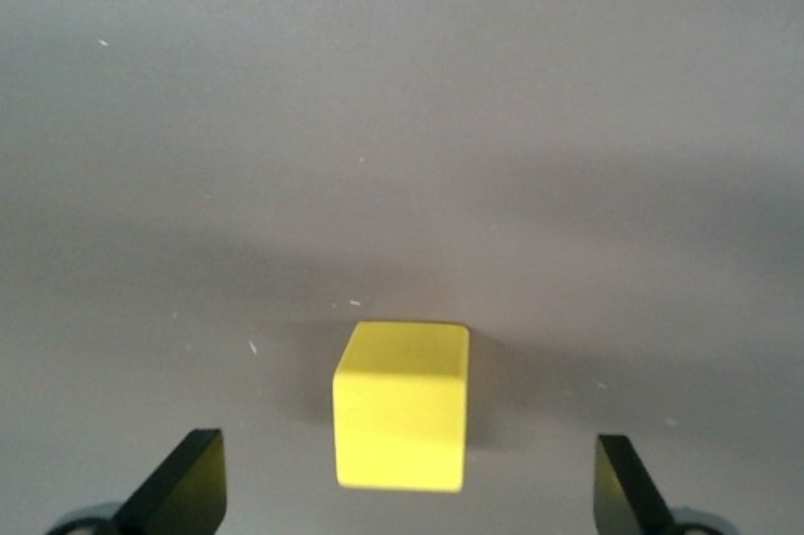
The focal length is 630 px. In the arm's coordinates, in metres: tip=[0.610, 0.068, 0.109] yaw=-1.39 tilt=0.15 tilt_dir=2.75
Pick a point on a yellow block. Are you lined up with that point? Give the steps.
Yellow block: at (400, 379)
Where the gripper would land: (450, 296)
Error right in the image ≈ -0.015 m
Error up in the image ≈ -0.016 m
Image right, in the arm's axes = (cos(yaw), sin(yaw)) = (cos(-1.39), sin(-1.39)) = (0.180, -0.984)
Image up, in the arm's axes = (-sin(yaw), cos(yaw)) = (0.984, 0.180)
Move = error right × image right + error up × image up = -0.015 × (0.180, -0.984) + (-0.016) × (0.984, 0.180) = (-0.018, 0.012) m
Target = tip + move = (0.610, 0.068) + (-0.018, 0.012) = (0.592, 0.080) m
Distance to move = √((-0.018)² + 0.012²) = 0.022 m
Lined up (within 0.02 m)? 0.022 ≥ 0.02, so no
